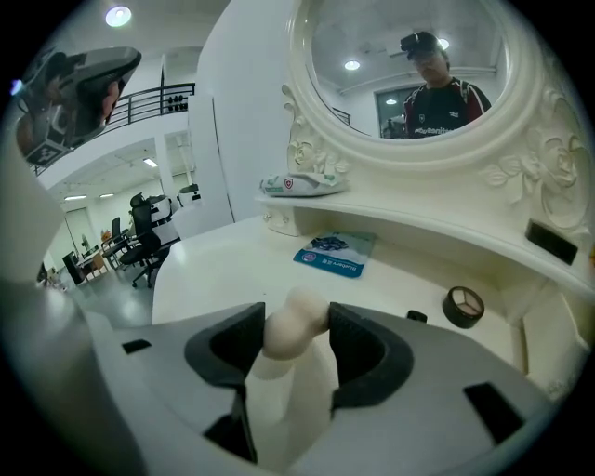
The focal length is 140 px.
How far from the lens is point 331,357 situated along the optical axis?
97 millimetres

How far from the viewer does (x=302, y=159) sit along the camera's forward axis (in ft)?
1.114

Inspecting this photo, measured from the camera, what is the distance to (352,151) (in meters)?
0.237

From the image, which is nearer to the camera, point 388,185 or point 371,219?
point 388,185

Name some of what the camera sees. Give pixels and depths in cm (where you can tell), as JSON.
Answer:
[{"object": "blue packet", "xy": [334, 255], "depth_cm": 23.0}, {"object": "round tin", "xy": [463, 304]}, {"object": "beige makeup sponge", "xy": [286, 336], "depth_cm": 9.3}]

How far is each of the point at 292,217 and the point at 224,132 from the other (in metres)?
1.104

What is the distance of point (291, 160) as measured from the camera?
383 millimetres

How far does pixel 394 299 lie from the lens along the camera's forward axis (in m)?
0.136

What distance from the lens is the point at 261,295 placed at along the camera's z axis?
0.173 metres

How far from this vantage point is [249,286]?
190 mm

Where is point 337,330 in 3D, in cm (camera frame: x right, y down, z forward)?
(3.0, 6.9, 8.9)

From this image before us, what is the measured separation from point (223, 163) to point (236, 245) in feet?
3.938

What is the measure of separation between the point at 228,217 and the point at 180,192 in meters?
1.539

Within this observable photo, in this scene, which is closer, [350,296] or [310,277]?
[350,296]

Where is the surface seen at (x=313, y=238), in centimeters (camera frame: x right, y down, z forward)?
(3.8, 0.5, 30.1)

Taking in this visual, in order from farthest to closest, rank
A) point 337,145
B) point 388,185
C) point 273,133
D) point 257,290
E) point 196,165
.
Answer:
point 196,165, point 273,133, point 337,145, point 388,185, point 257,290

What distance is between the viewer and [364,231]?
0.930ft

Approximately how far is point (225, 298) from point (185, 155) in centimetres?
531.0
